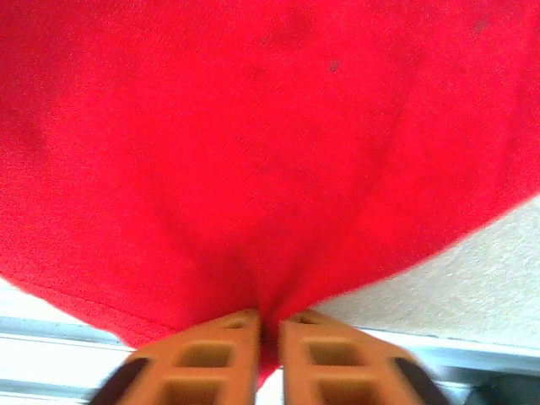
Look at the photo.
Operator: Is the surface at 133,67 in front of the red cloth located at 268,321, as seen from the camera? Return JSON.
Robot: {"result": true}
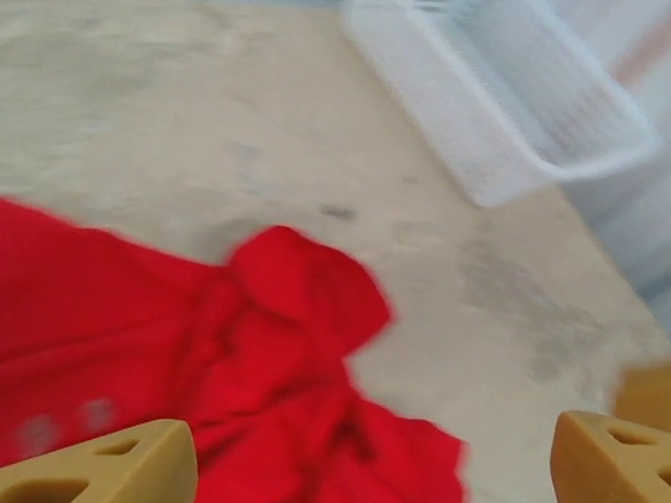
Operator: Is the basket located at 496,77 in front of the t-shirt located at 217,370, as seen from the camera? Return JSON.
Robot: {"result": false}
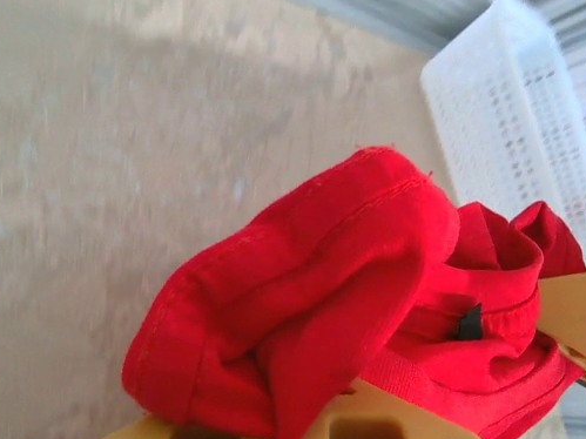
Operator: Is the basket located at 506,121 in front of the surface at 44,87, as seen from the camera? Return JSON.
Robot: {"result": false}
